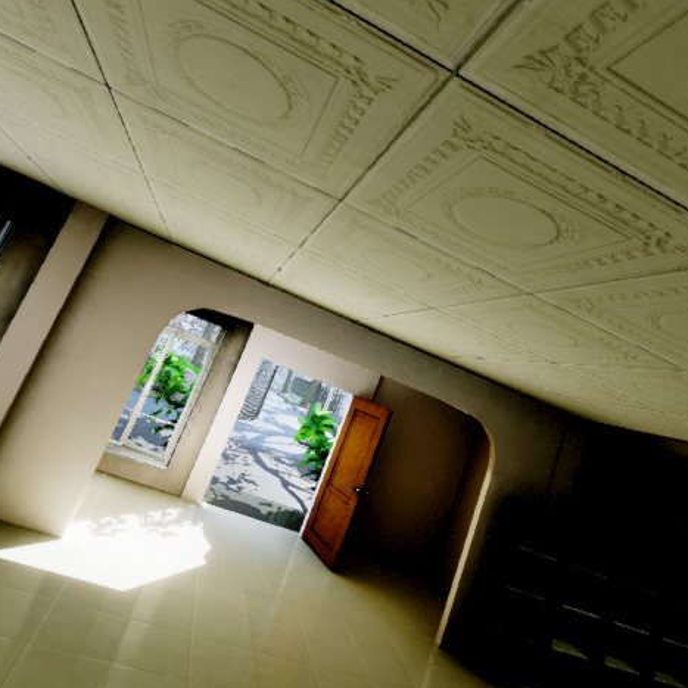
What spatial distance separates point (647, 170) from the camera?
1.09m

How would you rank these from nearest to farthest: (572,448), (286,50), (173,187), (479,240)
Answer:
(286,50) < (479,240) < (173,187) < (572,448)

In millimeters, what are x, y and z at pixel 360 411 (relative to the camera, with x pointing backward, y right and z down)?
(-6925, 234, 933)

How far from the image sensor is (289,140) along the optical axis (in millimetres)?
1606

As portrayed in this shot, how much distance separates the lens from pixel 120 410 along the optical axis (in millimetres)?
4449

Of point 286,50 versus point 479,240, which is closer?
point 286,50

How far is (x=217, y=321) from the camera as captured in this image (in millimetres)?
6577

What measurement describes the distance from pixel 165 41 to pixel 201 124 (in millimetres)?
453

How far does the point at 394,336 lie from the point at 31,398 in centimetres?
343

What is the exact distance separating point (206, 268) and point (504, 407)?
363 cm

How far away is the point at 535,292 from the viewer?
2187 mm

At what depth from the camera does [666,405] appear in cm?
340

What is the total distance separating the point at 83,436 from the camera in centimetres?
438

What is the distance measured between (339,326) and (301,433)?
398 cm

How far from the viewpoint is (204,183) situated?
2422 millimetres

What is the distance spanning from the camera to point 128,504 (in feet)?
18.6

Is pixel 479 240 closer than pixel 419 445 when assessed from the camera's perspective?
Yes

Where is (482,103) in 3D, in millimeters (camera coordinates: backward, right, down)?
(-1068, 331, -576)

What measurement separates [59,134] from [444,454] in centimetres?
665

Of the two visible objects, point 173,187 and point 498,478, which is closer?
point 173,187

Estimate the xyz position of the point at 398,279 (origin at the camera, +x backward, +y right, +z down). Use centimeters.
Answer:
(-281, 33, -40)

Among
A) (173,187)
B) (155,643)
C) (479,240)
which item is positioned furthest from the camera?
(155,643)

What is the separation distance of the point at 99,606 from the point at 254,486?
6.49m
